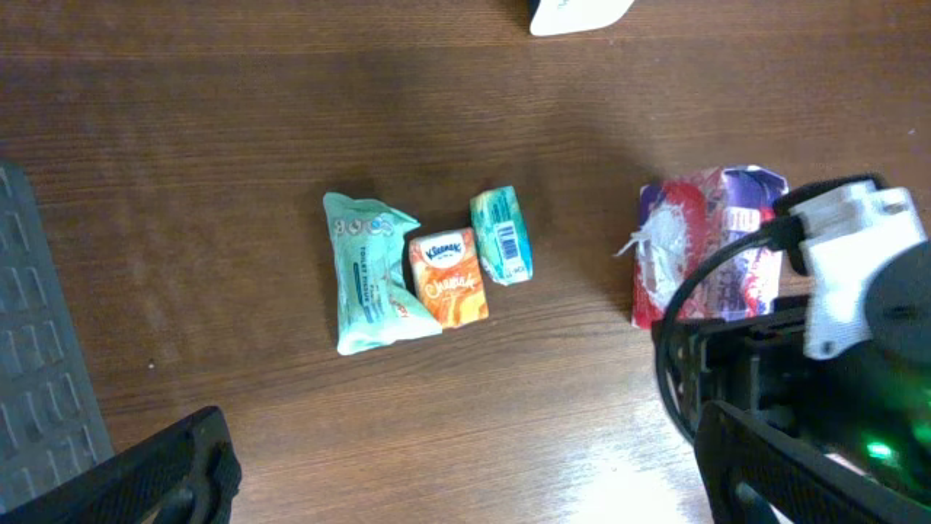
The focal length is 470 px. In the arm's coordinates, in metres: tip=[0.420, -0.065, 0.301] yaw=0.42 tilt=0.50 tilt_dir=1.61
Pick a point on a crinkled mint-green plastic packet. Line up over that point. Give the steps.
Crinkled mint-green plastic packet: at (383, 315)
Where the gripper would land: (394, 308)
Error right in the picture ~ -0.009 m
Error up in the picture ~ -0.005 m
Picture right, in the arm's axes = (cos(yaw), sin(yaw)) = (cos(0.42), sin(0.42)) = (0.913, 0.408)
Picture up, in the arm's axes = (-sin(yaw), cos(yaw)) = (-0.408, 0.913)
Move = error right * picture right + error up * picture up = -0.009 * (0.913, 0.408) + (-0.005) * (-0.408, 0.913) = (-0.006, -0.008) m
Target = tip + move = (0.420, -0.065) + (-0.006, -0.008) = (0.414, -0.073) m
Distance to move = sqrt((-0.006)**2 + (-0.008)**2) = 0.010 m
Lined up before moving (within 0.02 m)? 0.010 < 0.02, so yes
